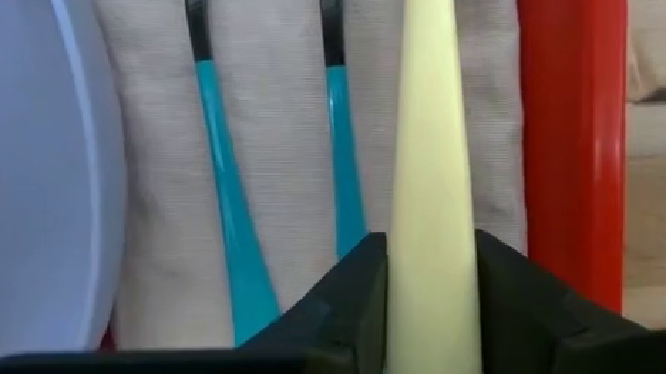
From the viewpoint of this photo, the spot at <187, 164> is 13.5 cm away.
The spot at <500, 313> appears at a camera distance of 7.6 cm.
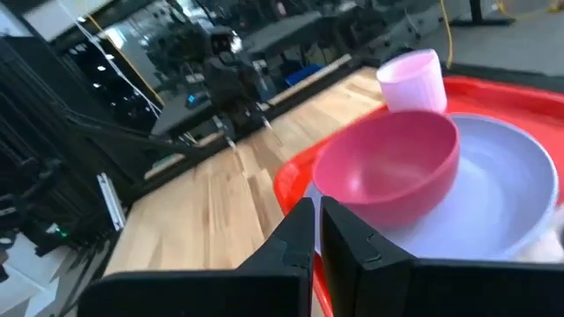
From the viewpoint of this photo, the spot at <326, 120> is 62.2 cm away.
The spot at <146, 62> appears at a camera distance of 341.9 cm.
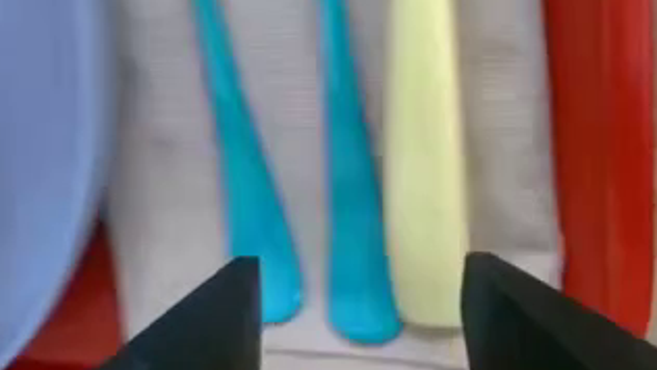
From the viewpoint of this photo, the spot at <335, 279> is 17.9 cm away.
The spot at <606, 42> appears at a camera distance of 13.8 cm.
